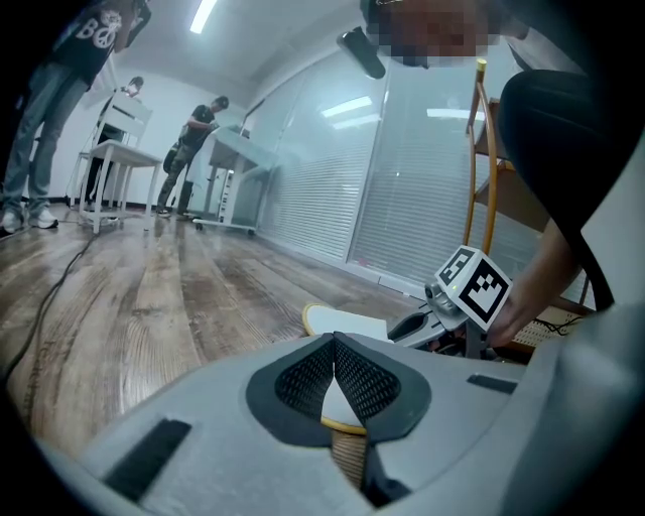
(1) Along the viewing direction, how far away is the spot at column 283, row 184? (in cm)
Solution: I'd say 121.2 centimetres.
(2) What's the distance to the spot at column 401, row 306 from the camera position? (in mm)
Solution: 471 millimetres, roughly.
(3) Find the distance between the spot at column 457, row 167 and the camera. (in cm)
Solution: Estimated at 50.4 centimetres.
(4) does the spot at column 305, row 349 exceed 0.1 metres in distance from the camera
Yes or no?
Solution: no
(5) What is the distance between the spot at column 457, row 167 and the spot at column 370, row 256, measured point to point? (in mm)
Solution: Roughly 613 millimetres in a straight line.
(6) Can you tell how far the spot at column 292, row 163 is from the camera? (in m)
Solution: 1.151 metres, roughly.
